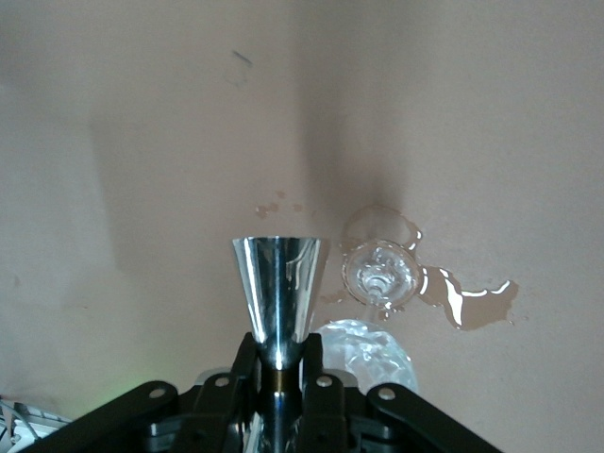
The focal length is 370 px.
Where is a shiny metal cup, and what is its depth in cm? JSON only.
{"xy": [279, 268], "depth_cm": 12.8}
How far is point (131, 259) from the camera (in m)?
0.422
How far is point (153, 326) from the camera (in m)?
0.454
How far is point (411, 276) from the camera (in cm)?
32.3
